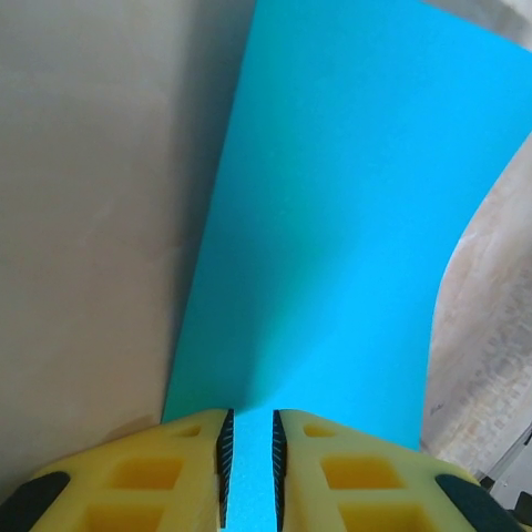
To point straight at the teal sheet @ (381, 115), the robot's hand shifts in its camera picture up.
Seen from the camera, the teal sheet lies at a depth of 3 inches.
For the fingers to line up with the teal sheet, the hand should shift 1 inch right.
